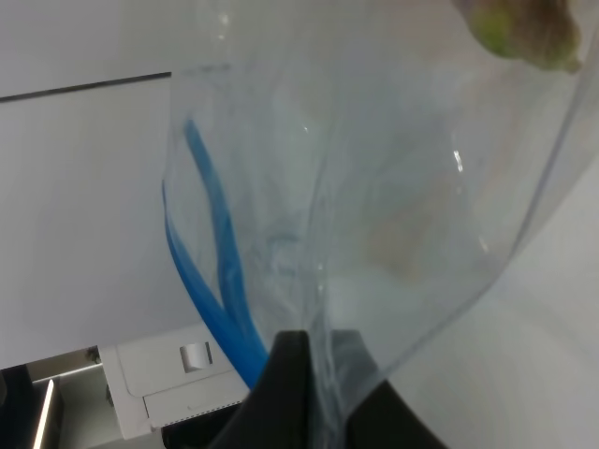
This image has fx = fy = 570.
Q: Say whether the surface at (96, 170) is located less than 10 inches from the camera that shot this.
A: No.
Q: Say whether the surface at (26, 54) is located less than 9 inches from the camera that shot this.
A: No.
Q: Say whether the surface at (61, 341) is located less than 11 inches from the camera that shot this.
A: No.
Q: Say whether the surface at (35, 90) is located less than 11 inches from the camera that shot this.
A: No.
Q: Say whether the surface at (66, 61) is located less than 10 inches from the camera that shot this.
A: No.
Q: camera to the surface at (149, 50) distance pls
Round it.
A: Approximately 44 centimeters.
